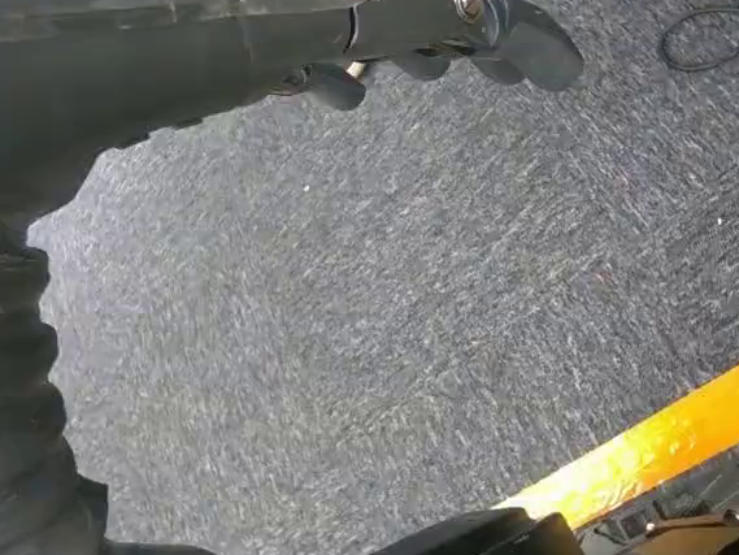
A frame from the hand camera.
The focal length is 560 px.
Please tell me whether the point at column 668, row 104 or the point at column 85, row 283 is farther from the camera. The point at column 85, row 283.
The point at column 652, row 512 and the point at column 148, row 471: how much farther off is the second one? About 468 mm.
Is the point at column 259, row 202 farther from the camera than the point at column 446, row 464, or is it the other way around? The point at column 259, row 202.
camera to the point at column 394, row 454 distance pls About 676 mm.
